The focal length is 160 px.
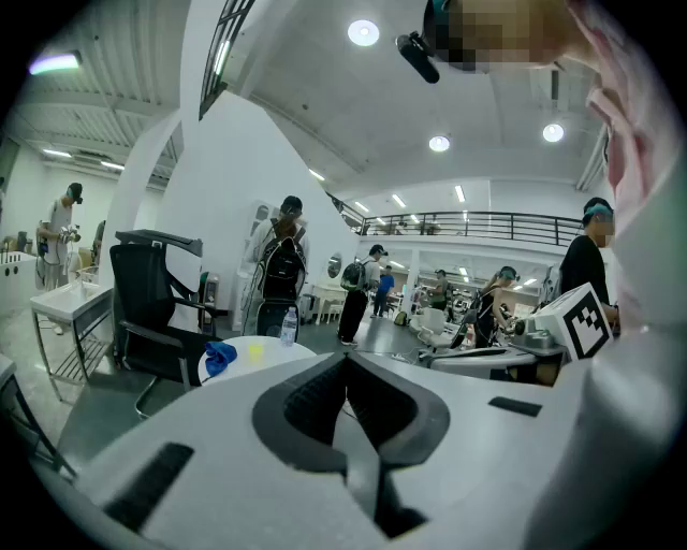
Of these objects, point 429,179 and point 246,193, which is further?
point 429,179

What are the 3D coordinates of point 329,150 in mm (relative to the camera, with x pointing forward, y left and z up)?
(5555, 545, 4900)

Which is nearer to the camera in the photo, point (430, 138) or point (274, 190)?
point (274, 190)

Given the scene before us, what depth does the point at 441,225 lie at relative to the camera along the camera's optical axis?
4.919 metres

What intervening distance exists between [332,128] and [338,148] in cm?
100.8

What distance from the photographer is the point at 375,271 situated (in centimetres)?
252.2

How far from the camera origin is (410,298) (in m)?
4.708

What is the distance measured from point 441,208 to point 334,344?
757.0cm

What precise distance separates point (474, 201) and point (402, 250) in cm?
438.2

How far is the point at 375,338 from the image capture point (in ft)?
9.713

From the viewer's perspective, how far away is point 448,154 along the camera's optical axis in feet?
13.275

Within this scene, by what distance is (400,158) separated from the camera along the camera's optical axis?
207.63 inches

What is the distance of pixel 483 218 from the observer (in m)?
4.020

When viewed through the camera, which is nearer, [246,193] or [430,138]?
[246,193]

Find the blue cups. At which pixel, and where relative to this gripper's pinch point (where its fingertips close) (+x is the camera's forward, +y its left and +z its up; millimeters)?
[218, 356], offset (343, 449, -242)

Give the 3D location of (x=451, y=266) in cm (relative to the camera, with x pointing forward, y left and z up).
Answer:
(524.7, -396.6, 22.5)

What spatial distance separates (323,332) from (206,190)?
9.632 feet

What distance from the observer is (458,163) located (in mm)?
4195
